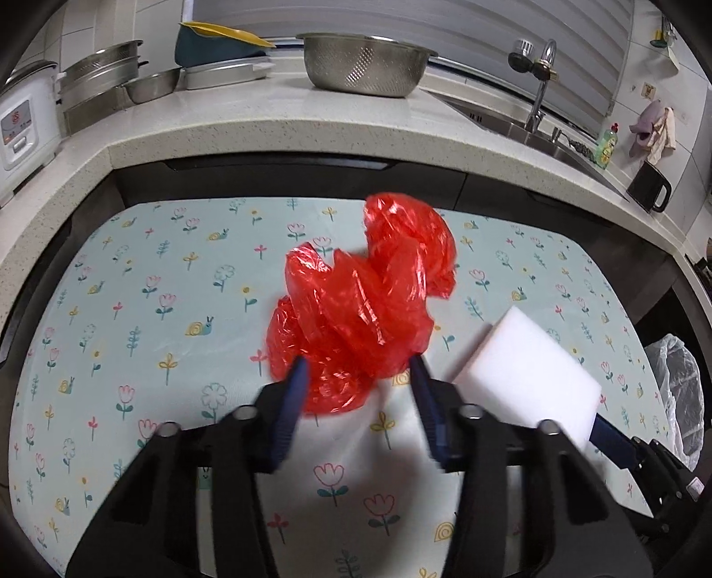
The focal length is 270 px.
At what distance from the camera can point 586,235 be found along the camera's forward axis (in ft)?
1.352

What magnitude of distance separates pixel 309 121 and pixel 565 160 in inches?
35.34

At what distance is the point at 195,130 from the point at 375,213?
25.4cm

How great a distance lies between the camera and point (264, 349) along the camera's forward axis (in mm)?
159

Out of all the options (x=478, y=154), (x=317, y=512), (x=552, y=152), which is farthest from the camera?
(x=552, y=152)

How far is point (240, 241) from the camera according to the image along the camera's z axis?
0.718 ft

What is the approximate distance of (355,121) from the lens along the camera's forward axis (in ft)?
0.858

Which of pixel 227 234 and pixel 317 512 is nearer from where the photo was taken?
pixel 317 512

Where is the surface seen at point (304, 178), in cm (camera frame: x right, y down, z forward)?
(-6.2, -13.2, 30.4)

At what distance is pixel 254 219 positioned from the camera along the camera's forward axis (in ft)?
0.786

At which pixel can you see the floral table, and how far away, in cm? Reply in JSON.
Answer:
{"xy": [134, 311], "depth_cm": 15.9}

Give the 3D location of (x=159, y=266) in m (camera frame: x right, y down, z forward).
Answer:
(-0.171, -0.019, 0.191)

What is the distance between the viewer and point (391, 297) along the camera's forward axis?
11.7 centimetres

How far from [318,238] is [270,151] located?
0.142m

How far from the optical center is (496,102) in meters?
0.677

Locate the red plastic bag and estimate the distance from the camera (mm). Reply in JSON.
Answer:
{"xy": [361, 303], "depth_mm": 114}

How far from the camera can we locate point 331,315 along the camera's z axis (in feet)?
0.381

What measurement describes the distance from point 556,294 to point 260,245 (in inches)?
11.23

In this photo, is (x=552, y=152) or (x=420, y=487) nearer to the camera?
(x=420, y=487)
